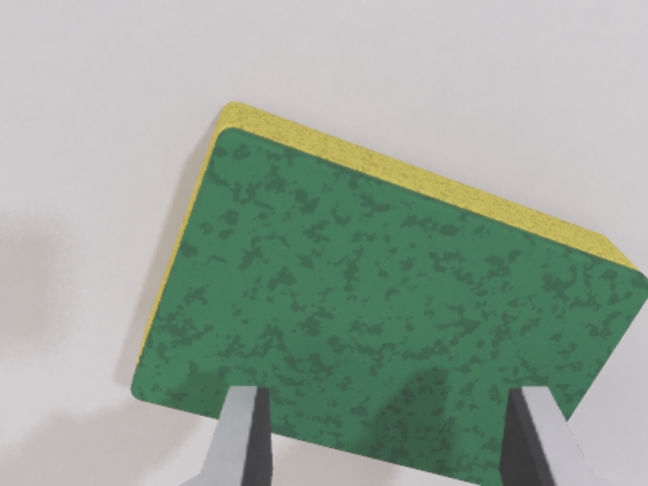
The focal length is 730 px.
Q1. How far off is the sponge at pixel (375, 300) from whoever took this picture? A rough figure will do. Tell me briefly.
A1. It's 7 inches away.

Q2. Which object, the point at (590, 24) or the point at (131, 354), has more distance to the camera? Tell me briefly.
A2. The point at (131, 354) is the farther one.

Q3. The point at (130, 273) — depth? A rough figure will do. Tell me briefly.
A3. Around 8 inches.

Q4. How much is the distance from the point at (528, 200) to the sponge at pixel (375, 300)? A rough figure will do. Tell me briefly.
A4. The distance is about 2 inches.

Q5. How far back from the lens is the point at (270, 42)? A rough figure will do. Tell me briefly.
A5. The point at (270, 42) sits about 7 inches away.

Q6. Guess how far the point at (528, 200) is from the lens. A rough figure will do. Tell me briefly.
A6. It's 8 inches away.

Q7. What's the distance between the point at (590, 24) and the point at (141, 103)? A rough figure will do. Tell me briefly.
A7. 4 inches

